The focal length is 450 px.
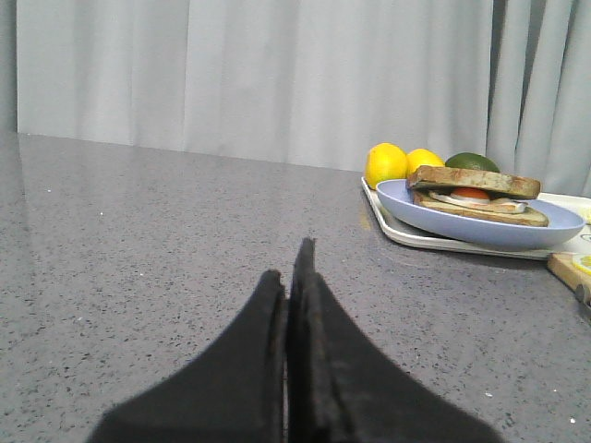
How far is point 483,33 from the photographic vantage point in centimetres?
71.8

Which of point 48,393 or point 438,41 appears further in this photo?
point 438,41

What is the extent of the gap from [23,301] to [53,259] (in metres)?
0.065

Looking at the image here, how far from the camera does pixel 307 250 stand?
0.444 ft

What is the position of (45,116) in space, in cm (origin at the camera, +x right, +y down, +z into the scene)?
(-43.9, -14.8, 79.9)

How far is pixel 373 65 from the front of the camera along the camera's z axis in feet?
2.473

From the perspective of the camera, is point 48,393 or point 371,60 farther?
point 371,60

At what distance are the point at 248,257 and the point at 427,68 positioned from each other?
50.3 centimetres

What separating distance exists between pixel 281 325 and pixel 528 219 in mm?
464

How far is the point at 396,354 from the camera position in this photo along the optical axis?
11.52 inches

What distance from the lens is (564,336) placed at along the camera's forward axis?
0.334 metres

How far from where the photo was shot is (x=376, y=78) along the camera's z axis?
75.9 centimetres

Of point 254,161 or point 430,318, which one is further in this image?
point 254,161

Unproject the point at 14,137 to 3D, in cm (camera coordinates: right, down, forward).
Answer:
(-48.1, -10.8, 77.9)

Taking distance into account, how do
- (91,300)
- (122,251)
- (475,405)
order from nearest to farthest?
(475,405), (91,300), (122,251)

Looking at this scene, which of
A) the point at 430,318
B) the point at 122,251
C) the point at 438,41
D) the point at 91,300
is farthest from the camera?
the point at 438,41

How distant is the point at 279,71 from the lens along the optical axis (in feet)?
2.501

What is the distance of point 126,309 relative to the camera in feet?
1.022

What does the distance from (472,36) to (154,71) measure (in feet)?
1.710

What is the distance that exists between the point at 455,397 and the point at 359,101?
22.99 inches

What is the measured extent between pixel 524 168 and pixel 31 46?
86.2cm

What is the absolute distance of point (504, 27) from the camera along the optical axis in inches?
28.53

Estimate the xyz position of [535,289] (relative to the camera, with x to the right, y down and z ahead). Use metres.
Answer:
(0.214, 0.079, 0.409)
